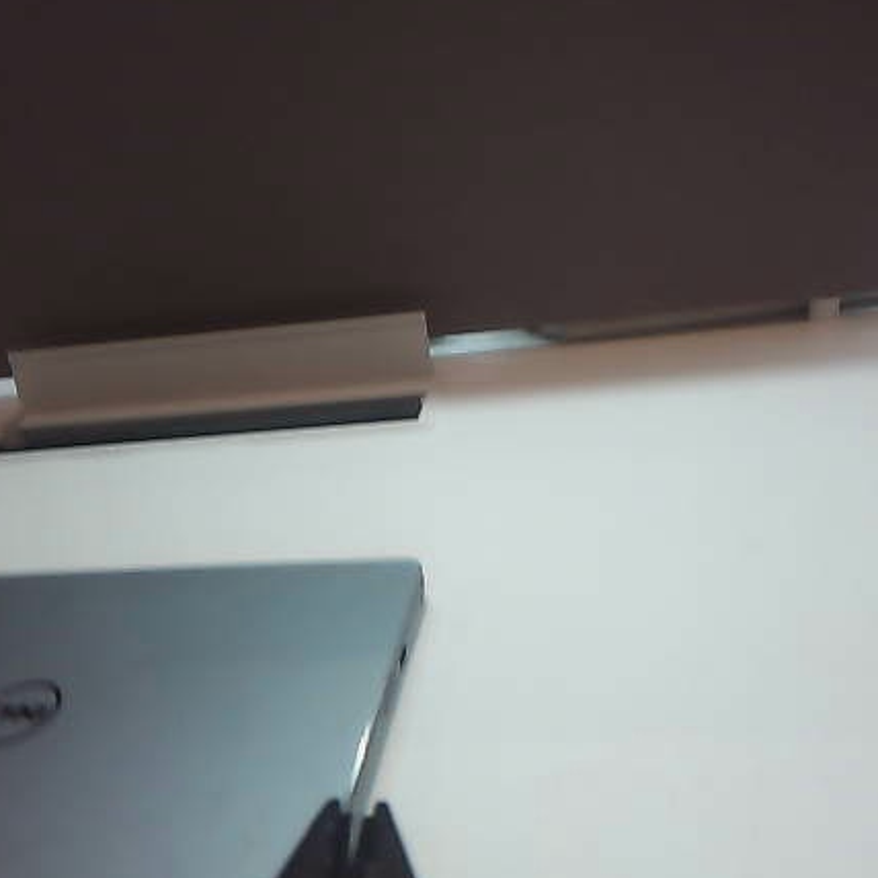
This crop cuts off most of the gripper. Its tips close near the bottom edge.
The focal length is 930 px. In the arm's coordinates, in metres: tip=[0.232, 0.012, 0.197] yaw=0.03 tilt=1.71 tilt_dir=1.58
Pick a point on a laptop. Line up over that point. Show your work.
Laptop: at (87, 780)
Where the gripper would land: below the picture
Error right in the picture ≈ -0.157 m
Error up in the picture ≈ 0.213 m
Picture right, in the arm's axes = (cos(yaw), sin(yaw)) = (cos(0.03), sin(0.03)) = (1.000, 0.030)
Picture up, in the arm's axes = (-sin(yaw), cos(yaw)) = (-0.030, 1.000)
Move = error right × picture right + error up × picture up = -0.157 × (1.000, 0.030) + 0.213 × (-0.030, 1.000) = (-0.163, 0.208) m
Goal = tip + move = (0.232, 0.012) + (-0.163, 0.208) = (0.069, 0.220) m
Length of the move = √((-0.163)² + 0.208²) = 0.264 m
Lined up before moving (within 0.02 m)? 0.264 ≥ 0.02, so no
